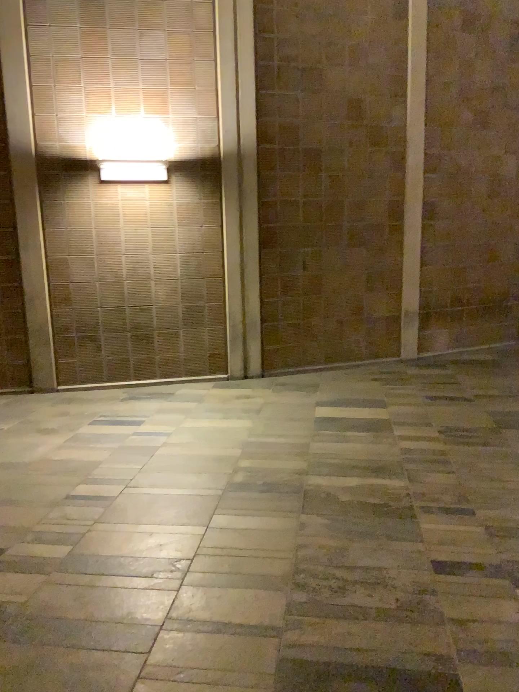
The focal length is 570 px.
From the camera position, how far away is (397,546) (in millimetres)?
2648

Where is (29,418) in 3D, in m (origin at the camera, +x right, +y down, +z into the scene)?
(-1.85, 0.65, 4.65)

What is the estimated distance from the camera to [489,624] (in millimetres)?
2115

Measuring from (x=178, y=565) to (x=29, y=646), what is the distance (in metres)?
0.68

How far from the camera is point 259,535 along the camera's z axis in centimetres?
279

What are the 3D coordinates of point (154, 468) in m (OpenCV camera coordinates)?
(-0.66, 0.82, 3.65)

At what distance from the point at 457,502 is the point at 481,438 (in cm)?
110

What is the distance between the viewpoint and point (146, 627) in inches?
84.4

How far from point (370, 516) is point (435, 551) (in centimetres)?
42

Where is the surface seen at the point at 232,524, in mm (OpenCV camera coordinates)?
(-131, 941, 2902)

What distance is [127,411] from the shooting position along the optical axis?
15.9 feet

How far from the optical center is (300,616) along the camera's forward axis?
7.15 ft

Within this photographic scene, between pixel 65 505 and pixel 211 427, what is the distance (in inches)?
58.0

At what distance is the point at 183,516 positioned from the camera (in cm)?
300

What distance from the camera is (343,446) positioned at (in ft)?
13.0

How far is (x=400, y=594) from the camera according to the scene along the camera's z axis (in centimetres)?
230

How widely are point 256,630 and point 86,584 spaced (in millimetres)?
783
